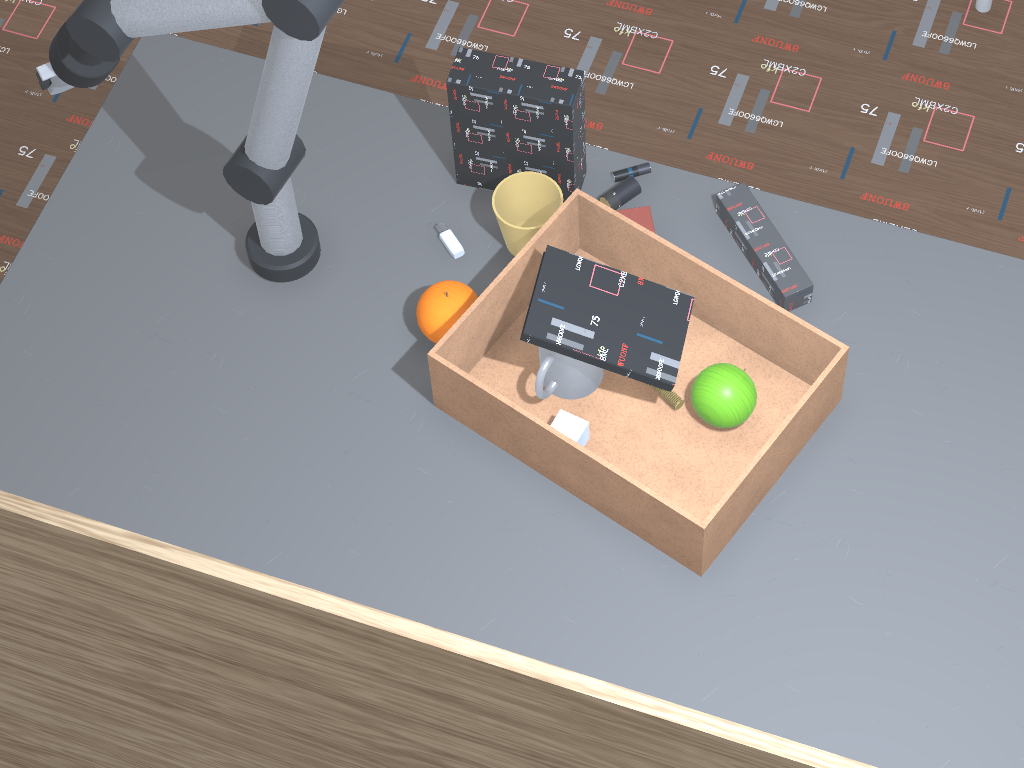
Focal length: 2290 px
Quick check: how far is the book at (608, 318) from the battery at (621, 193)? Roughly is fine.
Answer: ~1 foot
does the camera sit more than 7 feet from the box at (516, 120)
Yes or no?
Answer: Yes.
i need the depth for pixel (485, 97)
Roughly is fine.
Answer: Close to 9 feet.
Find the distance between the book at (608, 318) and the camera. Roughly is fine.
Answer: I'd estimate 9 feet.
